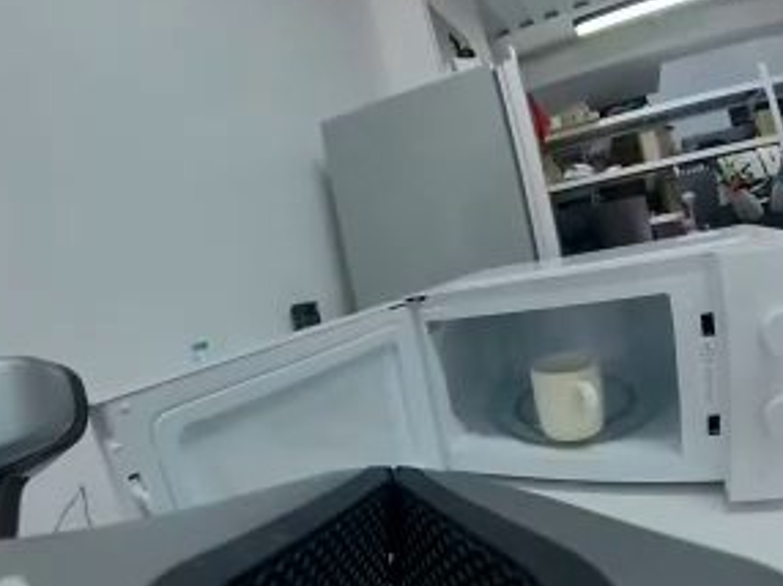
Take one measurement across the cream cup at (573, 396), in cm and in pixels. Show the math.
Actual span ≈ 8.0 cm
Opposite edges: (531, 402), (602, 393)
Apparent span = √((602 − 531)² + (402 − 393)²) = 72 px
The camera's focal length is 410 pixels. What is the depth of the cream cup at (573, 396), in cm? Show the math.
Depth = focal length × actual span / apparent span = 410 × 8.0 / 72 = 45.6 cm
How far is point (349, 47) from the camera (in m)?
1.393
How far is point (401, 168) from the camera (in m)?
0.973
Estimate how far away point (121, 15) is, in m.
0.714
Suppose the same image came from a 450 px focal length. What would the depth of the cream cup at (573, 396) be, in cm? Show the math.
Depth = focal length × actual span / apparent span = 450 × 8.0 / 72 = 50.0 cm
